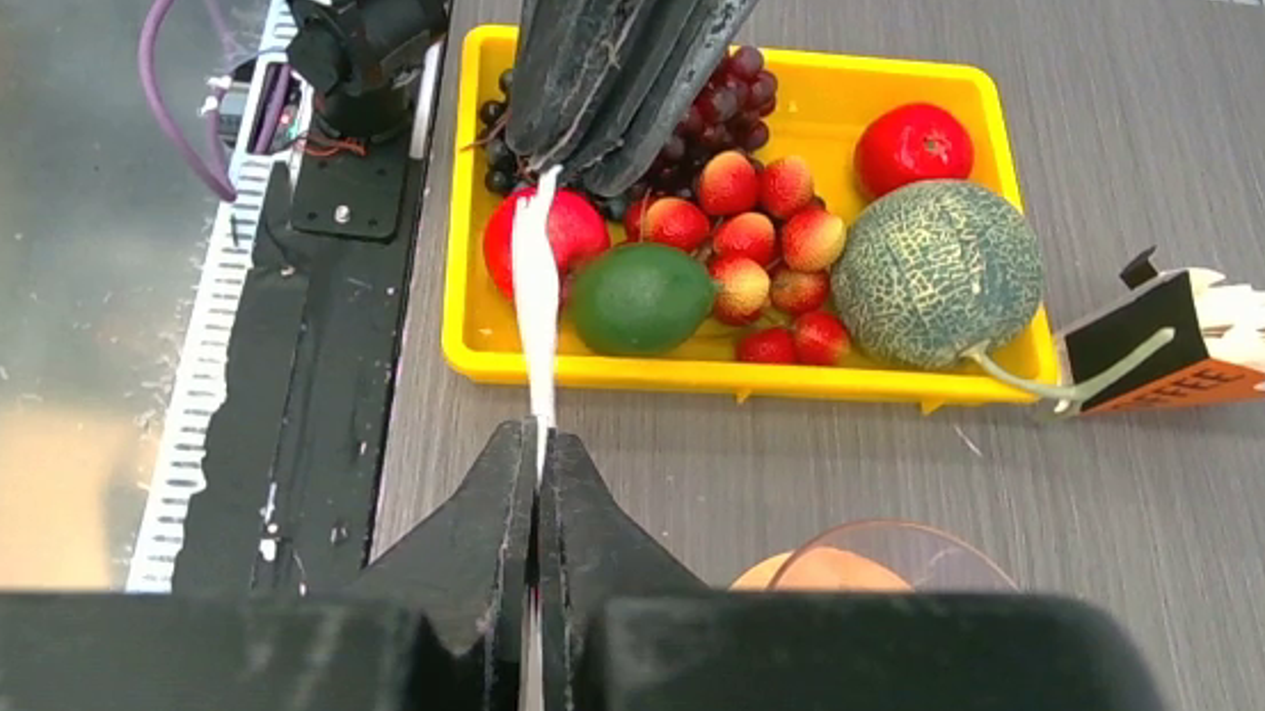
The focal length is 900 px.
- The melon located at 939,275 — how wide is it in reality? Tell me briefly.
- 0.113 m or so.
- How far does the camera sit from the melon located at 939,275? Tell me briefly.
- Close to 0.498 m.
- If I'm looking through this camera, how far away is the yellow tray located at 831,92? Tell me briefly.
- It's about 0.631 m away.
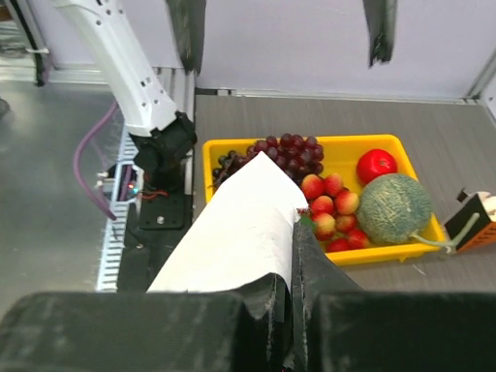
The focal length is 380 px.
- How far does the camera sit from the paper located at 239,227? Tell me briefly.
- Close to 0.128 m.
- If I'm looking through this camera, how far away is the melon? Tell me briefly.
- It's about 0.569 m away.
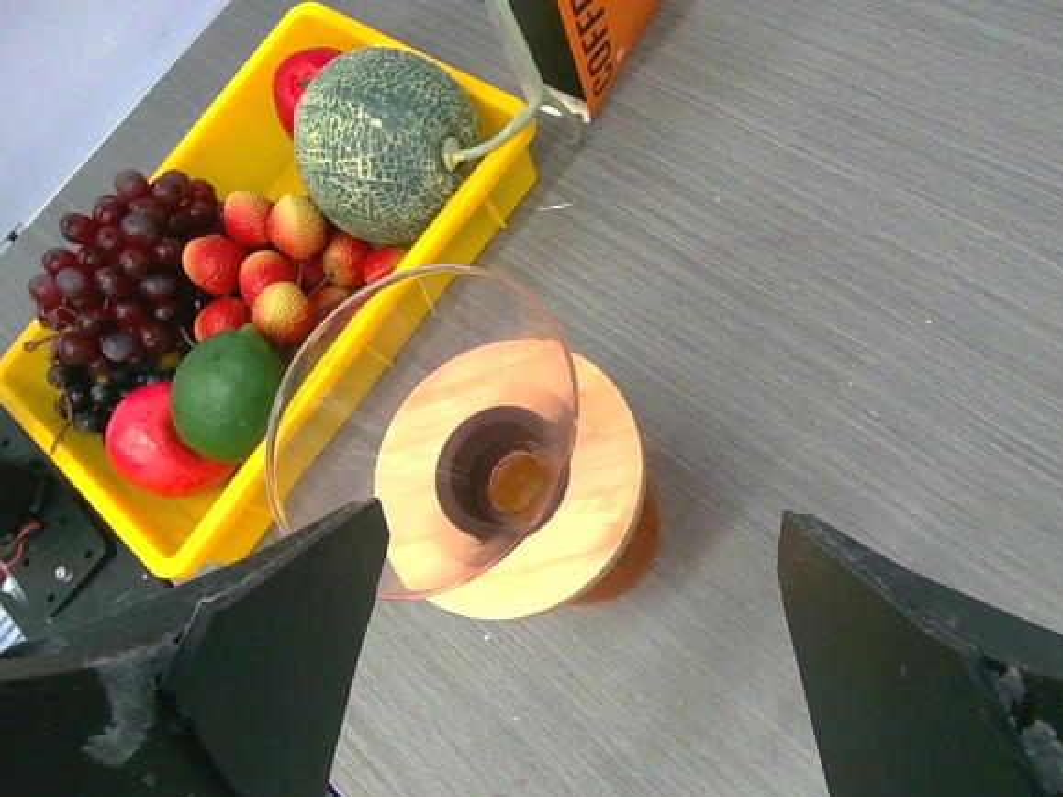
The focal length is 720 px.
- How far does the camera sit from the yellow tray? Tell me briefly.
- Close to 0.551 m.
- If I'm looking through this camera, how far away is the netted melon? Tell me briefly.
- It's about 0.413 m away.
